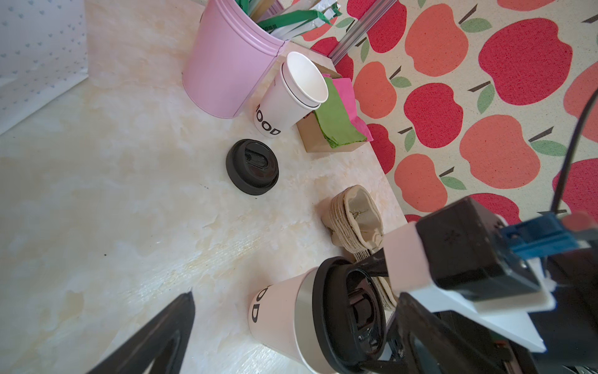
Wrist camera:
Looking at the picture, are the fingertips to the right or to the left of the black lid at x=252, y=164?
Right
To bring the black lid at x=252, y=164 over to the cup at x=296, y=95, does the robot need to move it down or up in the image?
Up
